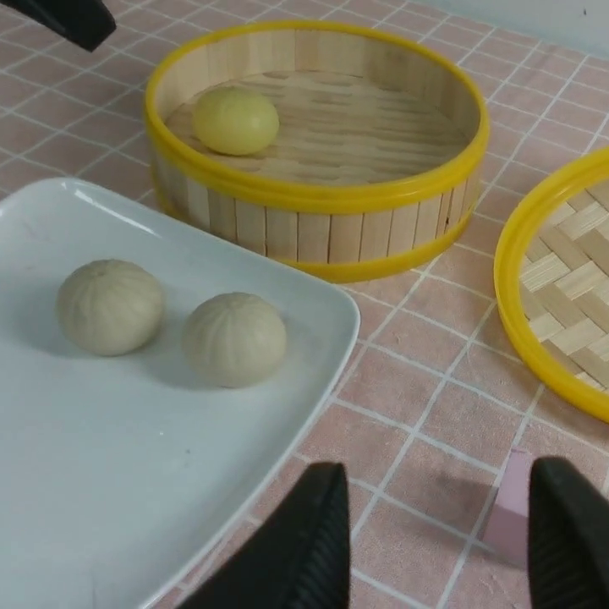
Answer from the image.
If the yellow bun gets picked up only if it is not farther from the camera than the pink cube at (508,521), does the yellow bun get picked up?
No
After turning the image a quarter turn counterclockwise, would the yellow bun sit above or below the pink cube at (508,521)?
Below
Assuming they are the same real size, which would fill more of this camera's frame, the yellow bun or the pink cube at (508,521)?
The pink cube
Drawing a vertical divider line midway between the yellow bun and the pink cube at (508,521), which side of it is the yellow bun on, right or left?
Left
